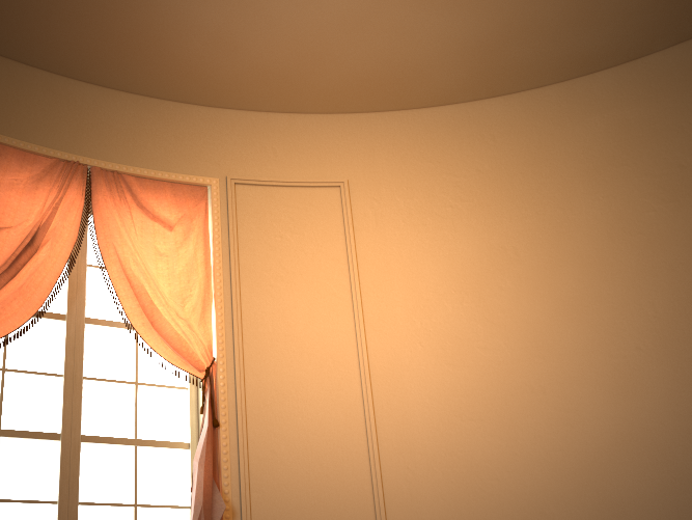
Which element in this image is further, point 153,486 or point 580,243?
point 580,243

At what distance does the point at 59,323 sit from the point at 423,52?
2.44 metres

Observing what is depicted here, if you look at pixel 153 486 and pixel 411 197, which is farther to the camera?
pixel 411 197

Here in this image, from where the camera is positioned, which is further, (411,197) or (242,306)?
(411,197)

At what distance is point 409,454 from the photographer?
15.1 feet

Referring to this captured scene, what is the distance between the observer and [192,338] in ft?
15.3

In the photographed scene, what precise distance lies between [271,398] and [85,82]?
6.68ft

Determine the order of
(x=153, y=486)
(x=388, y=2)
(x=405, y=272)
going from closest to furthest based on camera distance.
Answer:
(x=153, y=486) → (x=388, y=2) → (x=405, y=272)

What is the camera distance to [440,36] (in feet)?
16.6

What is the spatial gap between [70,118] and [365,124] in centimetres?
171

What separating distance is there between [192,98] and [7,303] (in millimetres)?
1710

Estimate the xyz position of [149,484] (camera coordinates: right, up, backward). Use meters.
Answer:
(-0.96, -1.09, -4.47)

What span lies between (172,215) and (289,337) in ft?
3.06

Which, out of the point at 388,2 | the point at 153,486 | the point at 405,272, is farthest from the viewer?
the point at 405,272

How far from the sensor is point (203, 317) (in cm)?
477

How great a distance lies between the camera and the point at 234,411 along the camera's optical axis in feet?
15.0

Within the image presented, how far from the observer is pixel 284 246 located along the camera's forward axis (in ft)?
16.7

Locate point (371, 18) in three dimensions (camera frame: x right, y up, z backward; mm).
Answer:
(136, 1272, -4874)

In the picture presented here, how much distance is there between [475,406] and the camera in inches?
186

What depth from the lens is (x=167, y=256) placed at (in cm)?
485

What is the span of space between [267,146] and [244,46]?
0.64m

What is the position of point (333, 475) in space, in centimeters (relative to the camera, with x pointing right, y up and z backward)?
(-6, -107, -452)

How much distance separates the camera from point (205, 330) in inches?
186
